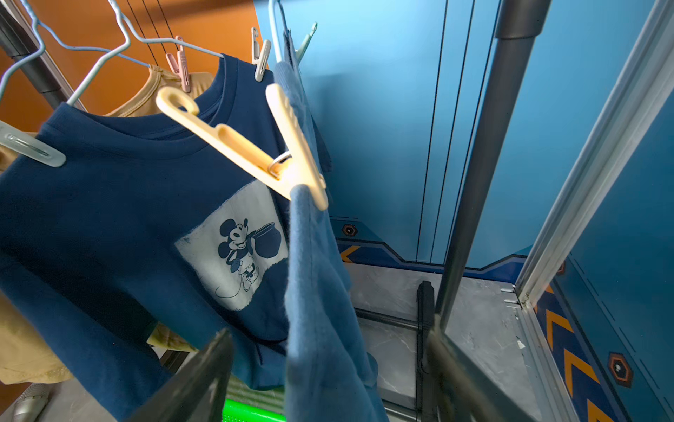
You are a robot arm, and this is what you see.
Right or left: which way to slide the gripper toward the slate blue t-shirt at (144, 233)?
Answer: left
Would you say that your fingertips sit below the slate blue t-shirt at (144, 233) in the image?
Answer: yes
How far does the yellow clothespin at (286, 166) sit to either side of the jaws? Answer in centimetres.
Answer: 2.0 centimetres left
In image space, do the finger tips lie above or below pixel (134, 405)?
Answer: above
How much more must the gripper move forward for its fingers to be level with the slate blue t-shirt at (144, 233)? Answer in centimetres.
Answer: approximately 17.0 centimetres
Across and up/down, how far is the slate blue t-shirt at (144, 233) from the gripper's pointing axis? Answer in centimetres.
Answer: 22.1 centimetres left, then 6.3 centimetres down
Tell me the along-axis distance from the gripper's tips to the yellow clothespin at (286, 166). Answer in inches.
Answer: approximately 1.5 inches
